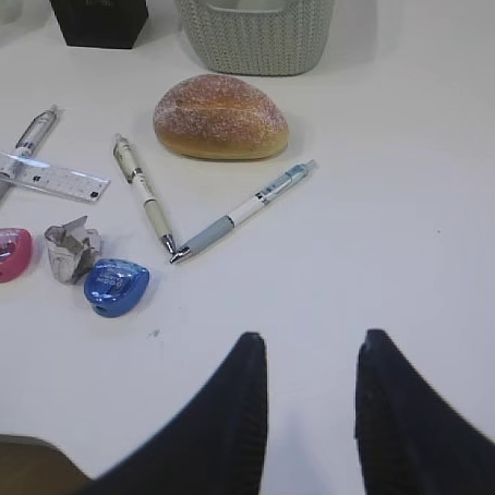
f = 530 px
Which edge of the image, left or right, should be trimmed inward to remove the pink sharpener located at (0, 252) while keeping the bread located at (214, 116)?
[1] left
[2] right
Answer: [1] left
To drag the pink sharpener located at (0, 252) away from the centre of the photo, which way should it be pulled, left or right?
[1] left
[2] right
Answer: [1] left
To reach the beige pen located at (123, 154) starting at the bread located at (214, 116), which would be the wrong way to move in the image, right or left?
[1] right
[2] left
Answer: [1] right
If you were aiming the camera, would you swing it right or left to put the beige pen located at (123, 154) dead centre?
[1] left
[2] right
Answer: [1] left
